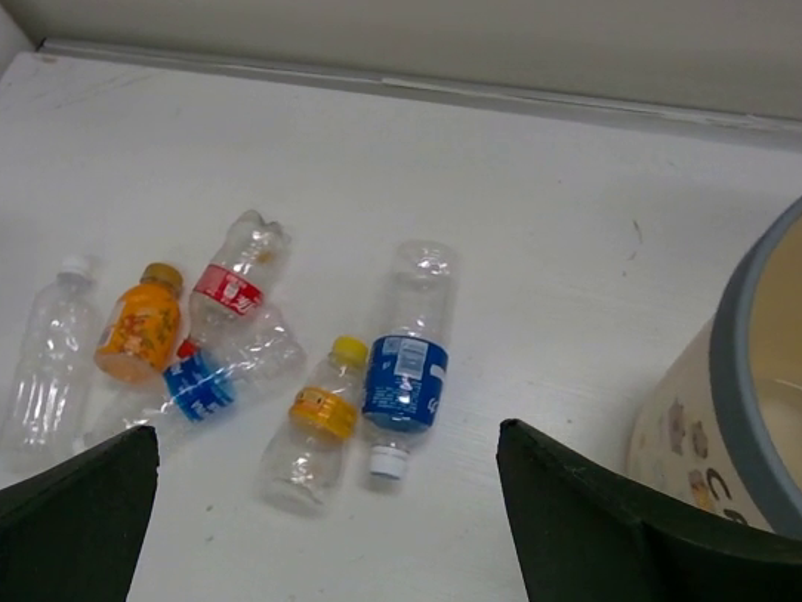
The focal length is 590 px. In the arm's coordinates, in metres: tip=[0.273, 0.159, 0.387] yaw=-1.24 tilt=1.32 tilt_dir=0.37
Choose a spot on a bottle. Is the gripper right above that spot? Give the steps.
Bottle: at (409, 354)
Spot straight below the gripper: (417, 571)
Offset right in the picture ≈ 0.007 m
Offset up in the picture ≈ 0.162 m
Picture right, in the arm's axes = (cos(yaw), sin(yaw)) = (cos(-1.24), sin(-1.24)) = (0.325, -0.946)
Picture up, in the arm's axes = (-sin(yaw), cos(yaw)) = (0.946, 0.325)
Move = offset right × picture right + offset up × picture up = 0.007 × (0.325, -0.946) + 0.162 × (0.946, 0.325) = (0.156, 0.046) m
Goal = tip + move = (0.273, 0.159) + (0.156, 0.046) = (0.429, 0.205) m
Distance to move = √(0.156² + 0.046²) = 0.163 m
Lined up (within 0.02 m)? 0.163 ≥ 0.02, so no
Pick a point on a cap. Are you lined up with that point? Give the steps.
Cap: at (389, 462)
Spot straight below the gripper: (417, 571)
Offset right in the picture ≈ -0.014 m
Offset up in the picture ≈ 0.079 m
Picture right, in the arm's axes = (cos(yaw), sin(yaw)) = (cos(-1.24), sin(-1.24)) = (0.325, -0.946)
Picture up, in the arm's axes = (-sin(yaw), cos(yaw)) = (0.946, 0.325)
Move = offset right × picture right + offset up × picture up = -0.014 × (0.325, -0.946) + 0.079 × (0.946, 0.325) = (0.070, 0.039) m
Goal = tip + move = (0.273, 0.159) + (0.070, 0.039) = (0.343, 0.198) m
Distance to move = √(0.070² + 0.039²) = 0.080 m
Lined up (within 0.02 m)? 0.080 ≥ 0.02, so no
